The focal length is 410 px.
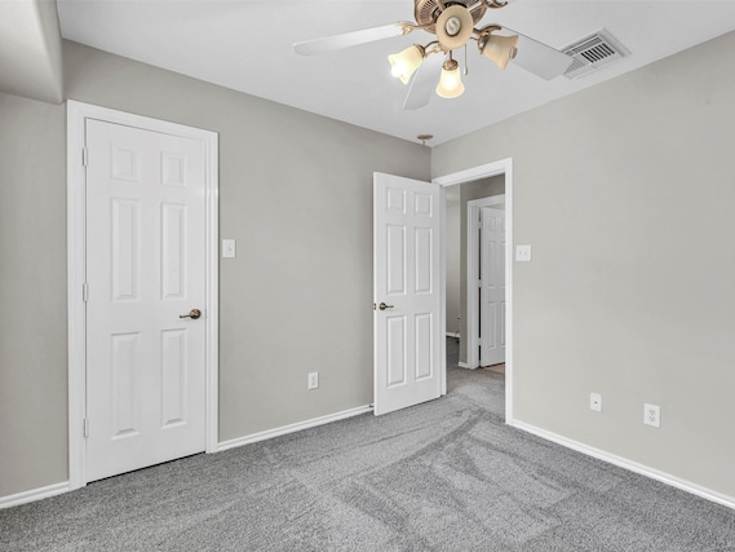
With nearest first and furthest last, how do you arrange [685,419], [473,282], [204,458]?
1. [685,419]
2. [204,458]
3. [473,282]

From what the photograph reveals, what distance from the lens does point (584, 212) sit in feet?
8.70

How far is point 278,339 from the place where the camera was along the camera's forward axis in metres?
2.96

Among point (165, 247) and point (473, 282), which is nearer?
point (165, 247)

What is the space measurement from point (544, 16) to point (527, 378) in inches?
91.7

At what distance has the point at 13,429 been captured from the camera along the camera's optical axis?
6.99 feet

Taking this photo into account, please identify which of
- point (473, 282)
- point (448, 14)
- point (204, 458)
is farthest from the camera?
point (473, 282)

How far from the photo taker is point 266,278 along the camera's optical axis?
2.91 m

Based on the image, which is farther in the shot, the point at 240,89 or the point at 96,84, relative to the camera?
the point at 240,89

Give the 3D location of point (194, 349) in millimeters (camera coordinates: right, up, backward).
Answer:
(-1087, -465, -2616)

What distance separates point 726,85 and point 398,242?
2255 millimetres

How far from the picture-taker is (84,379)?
2.28m

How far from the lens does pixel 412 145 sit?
3.76 metres

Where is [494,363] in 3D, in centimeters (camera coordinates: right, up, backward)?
(160, -110, -503)

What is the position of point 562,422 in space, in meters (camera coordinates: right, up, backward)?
(1.37, -1.02, -2.78)

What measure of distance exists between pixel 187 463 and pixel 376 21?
269cm

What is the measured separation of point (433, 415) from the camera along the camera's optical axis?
331 cm

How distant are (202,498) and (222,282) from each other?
49.2 inches

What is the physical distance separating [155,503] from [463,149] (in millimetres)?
3303

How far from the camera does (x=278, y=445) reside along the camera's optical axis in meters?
2.80

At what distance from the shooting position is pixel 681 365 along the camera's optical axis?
2176 mm

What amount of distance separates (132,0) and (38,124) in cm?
84

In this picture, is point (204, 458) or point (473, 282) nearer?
point (204, 458)
